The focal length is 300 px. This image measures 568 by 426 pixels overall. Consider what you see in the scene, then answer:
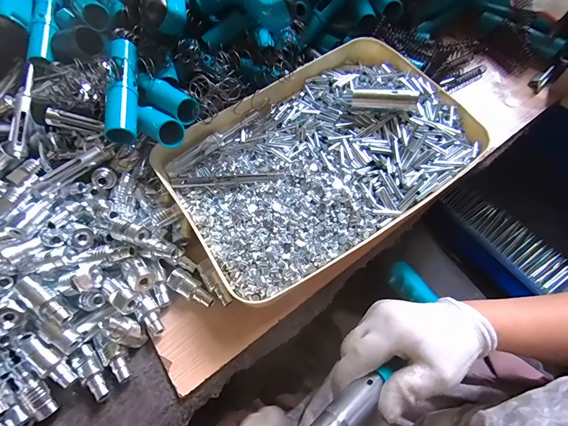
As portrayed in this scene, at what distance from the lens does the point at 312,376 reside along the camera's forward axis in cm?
56.8

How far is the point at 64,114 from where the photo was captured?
0.326 metres

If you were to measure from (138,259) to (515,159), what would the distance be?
67.2 centimetres

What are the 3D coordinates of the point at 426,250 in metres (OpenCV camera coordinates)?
(0.233, 0.061, 0.490)

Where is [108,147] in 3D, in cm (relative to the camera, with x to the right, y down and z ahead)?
(-19.3, -7.2, 32.9)

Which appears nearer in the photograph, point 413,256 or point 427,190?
point 427,190

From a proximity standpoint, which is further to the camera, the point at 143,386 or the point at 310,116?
the point at 310,116

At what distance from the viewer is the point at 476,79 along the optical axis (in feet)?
1.424

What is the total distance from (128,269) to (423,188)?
1.005ft

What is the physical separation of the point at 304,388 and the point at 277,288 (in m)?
0.382

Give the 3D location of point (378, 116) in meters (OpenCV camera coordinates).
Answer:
(0.109, -0.111, 0.344)

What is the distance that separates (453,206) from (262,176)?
51.4 cm

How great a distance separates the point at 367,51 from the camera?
40.3cm

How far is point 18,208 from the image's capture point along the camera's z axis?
29.4cm

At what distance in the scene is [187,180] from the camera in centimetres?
35.2

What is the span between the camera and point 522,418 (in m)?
0.229

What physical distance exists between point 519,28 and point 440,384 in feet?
1.642

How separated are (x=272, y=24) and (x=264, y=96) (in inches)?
3.26

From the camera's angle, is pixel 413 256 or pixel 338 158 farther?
pixel 413 256

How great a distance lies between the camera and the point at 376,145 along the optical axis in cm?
32.8

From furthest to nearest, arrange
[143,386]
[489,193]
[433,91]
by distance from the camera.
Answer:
[489,193] > [433,91] > [143,386]

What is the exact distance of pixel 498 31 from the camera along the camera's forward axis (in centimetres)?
44.9

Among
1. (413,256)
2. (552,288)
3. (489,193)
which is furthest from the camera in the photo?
(489,193)
